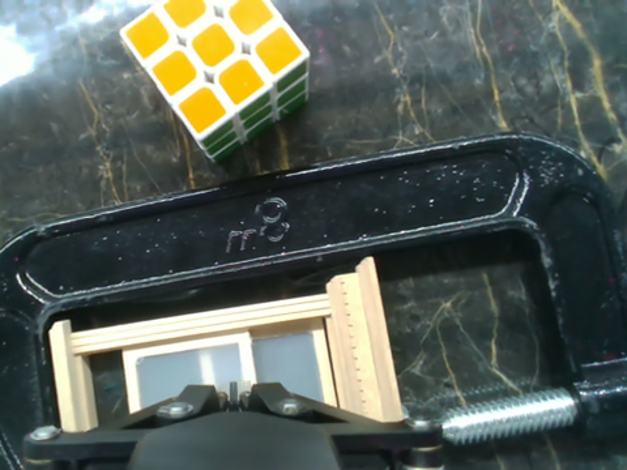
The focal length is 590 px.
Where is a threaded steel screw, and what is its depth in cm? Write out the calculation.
Location: (508, 415)
Edge pixels: (507, 398), (513, 435)
Size in the image = sqrt((513 - 507)^2 + (435 - 398)^2) = 37 px
Real size ≈ 1.5 cm
Distance from the camera = focal length * real size / size in the image = 590 * 1.5 / 37 = 23.9 cm
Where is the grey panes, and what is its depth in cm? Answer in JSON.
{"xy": [188, 374], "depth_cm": 26.5}
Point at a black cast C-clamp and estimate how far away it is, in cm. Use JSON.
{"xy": [371, 196], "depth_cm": 26.1}
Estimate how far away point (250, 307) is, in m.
0.261
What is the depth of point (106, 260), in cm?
26.9
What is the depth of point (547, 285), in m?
0.247
